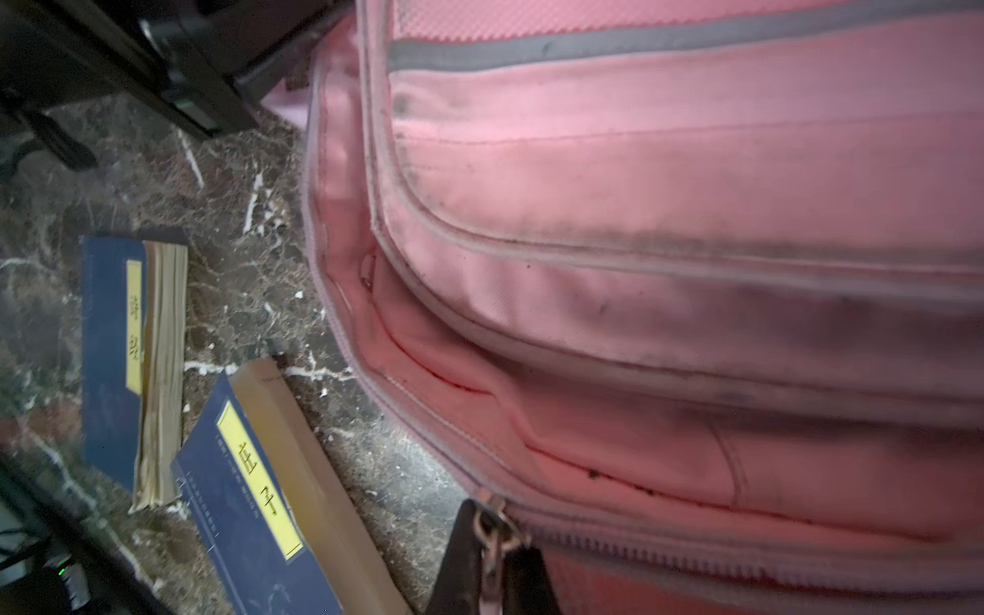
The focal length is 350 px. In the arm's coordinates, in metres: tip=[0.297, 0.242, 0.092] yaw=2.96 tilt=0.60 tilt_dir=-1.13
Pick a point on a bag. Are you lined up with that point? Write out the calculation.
Bag: pixel (753, 142)
Where the gripper would land, going straight down: (545, 431)
Offset right in the picture ≈ 0.065 m
Offset up in the picture ≈ 0.089 m
Picture right, in the arm's axes = (cos(yaw), sin(yaw)) = (cos(2.96), sin(2.96)) = (-0.984, 0.181)
Picture up, in the arm's axes = (-sin(yaw), cos(yaw)) = (-0.181, -0.984)
Move = offset right * picture right + offset up * picture up = 0.065 * (-0.984, 0.181) + 0.089 * (-0.181, -0.984) = (-0.080, -0.076) m
Target = tip + move = (0.297, 0.242) + (-0.080, -0.076) = (0.217, 0.166) m
Distance to move = sqrt((-0.080)^2 + (-0.076)^2) = 0.110 m
Lined up (within 0.02 m)? 0.110 >= 0.02, so no
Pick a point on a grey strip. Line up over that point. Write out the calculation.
Grey strip: pixel (548, 47)
Where the gripper would land, going straight down: (545, 431)
Offset right in the picture ≈ 0.018 m
Offset up in the picture ≈ 0.118 m
Picture right, in the arm's axes = (cos(yaw), sin(yaw)) = (cos(2.96), sin(2.96)) = (-0.984, 0.181)
Picture up, in the arm's axes = (-sin(yaw), cos(yaw)) = (-0.181, -0.984)
Move = offset right * picture right + offset up * picture up = 0.018 * (-0.984, 0.181) + 0.118 * (-0.181, -0.984) = (-0.039, -0.113) m
Target = tip + move = (0.297, 0.242) + (-0.039, -0.113) = (0.258, 0.129) m
Distance to move = sqrt((-0.039)^2 + (-0.113)^2) = 0.120 m
Already lined up (within 0.02 m)? 0.120 >= 0.02, so no
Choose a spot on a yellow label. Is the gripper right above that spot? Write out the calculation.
Yellow label: pixel (230, 426)
Where the gripper would land, going straight down: (545, 431)
Offset right in the picture ≈ -0.192 m
Offset up in the picture ≈ -0.009 m
Picture right, in the arm's axes = (cos(yaw), sin(yaw)) = (cos(2.96), sin(2.96)) = (-0.984, 0.181)
Picture up, in the arm's axes = (-sin(yaw), cos(yaw)) = (-0.181, -0.984)
Move = offset right * picture right + offset up * picture up = -0.192 * (-0.984, 0.181) + (-0.009) * (-0.181, -0.984) = (0.191, -0.026) m
Target = tip + move = (0.297, 0.242) + (0.191, -0.026) = (0.488, 0.216) m
Distance to move = sqrt(0.191^2 + (-0.026)^2) = 0.193 m
Lined up (within 0.02 m)? 0.193 >= 0.02, so no
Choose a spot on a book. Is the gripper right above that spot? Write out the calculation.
Book: pixel (285, 536)
Where the gripper would land, going straight down: (545, 431)
Offset right in the picture ≈ -0.150 m
Offset up in the picture ≈ -0.067 m
Picture right, in the arm's axes = (cos(yaw), sin(yaw)) = (cos(2.96), sin(2.96)) = (-0.984, 0.181)
Picture up, in the arm's axes = (-sin(yaw), cos(yaw)) = (-0.181, -0.984)
Move = offset right * picture right + offset up * picture up = -0.150 * (-0.984, 0.181) + (-0.067) * (-0.181, -0.984) = (0.160, 0.039) m
Target = tip + move = (0.297, 0.242) + (0.160, 0.039) = (0.457, 0.281) m
Distance to move = sqrt(0.160^2 + 0.039^2) = 0.165 m
Lined up (within 0.02 m)? 0.165 >= 0.02, so no
